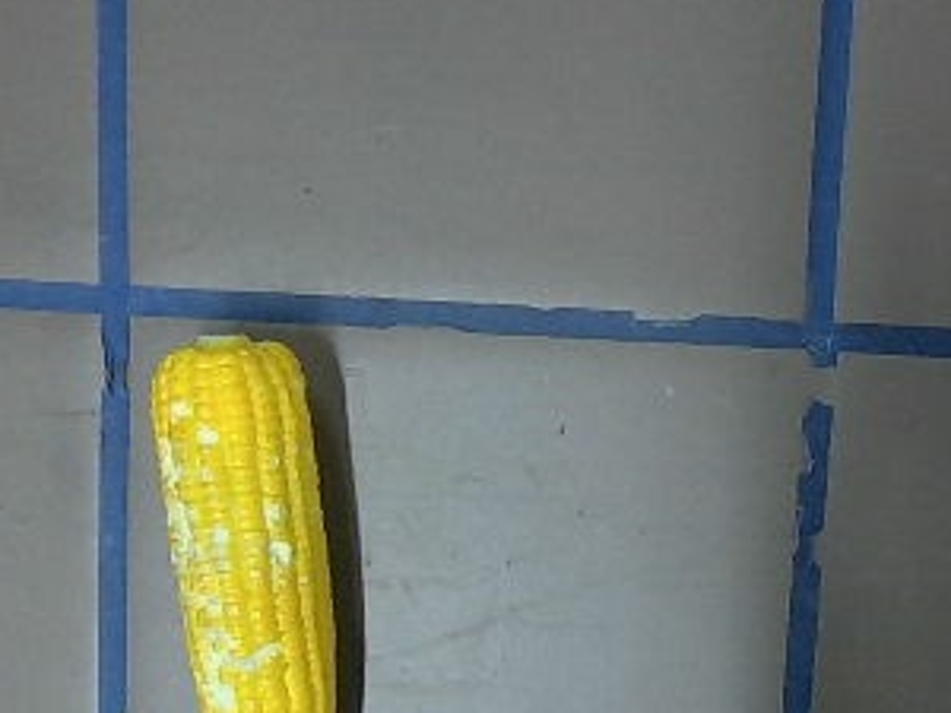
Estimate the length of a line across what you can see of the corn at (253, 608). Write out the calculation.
Actual span: about 4.5 cm
Endpoints: (186, 618), (330, 598)
Apparent span = sqrt((330 - 186)^2 + (618 - 598)^2) = 145 px
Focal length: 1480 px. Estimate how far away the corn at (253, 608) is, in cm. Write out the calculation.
Distance from the camera = focal length * actual span / apparent span = 1480 * 4.5 / 145 = 45.9 cm
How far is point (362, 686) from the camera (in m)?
0.511
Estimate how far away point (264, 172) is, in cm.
48.3
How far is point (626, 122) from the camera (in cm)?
47.7
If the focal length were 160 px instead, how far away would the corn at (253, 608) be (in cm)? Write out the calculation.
Distance from the camera = focal length * actual span / apparent span = 160 * 4.5 / 145 = 5.0 cm
